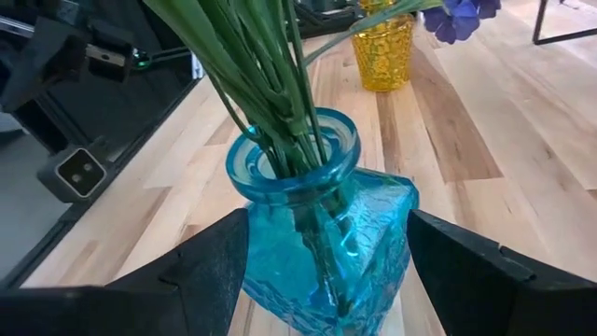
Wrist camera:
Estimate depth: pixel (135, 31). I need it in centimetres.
217.8 centimetres
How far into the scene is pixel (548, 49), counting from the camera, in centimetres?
36.2 centimetres
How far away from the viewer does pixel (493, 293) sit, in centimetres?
6.5 centimetres
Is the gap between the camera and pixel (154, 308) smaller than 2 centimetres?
no
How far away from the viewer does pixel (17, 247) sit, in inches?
67.6 inches
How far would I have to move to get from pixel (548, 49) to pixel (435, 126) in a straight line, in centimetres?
20.5 centimetres
